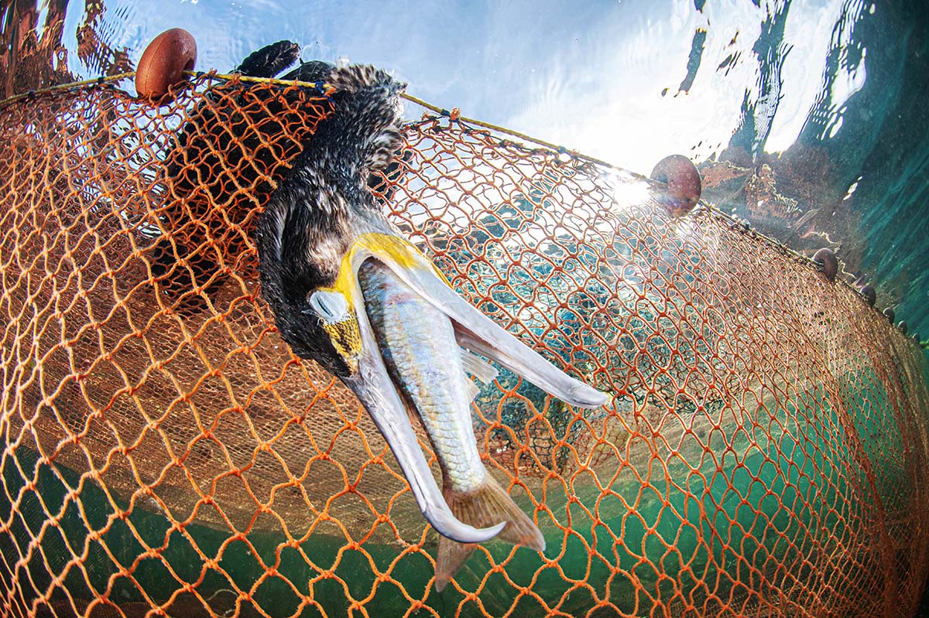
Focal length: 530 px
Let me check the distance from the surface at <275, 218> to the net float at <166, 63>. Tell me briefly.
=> ~21.9 centimeters
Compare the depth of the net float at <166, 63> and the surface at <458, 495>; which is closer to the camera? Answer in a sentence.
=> It's the surface at <458, 495>.
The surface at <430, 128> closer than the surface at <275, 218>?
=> No.
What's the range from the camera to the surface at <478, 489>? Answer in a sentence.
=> The surface at <478, 489> sits about 24.2 centimeters away.
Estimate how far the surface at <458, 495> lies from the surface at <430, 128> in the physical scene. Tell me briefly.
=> About 28.7 centimeters.
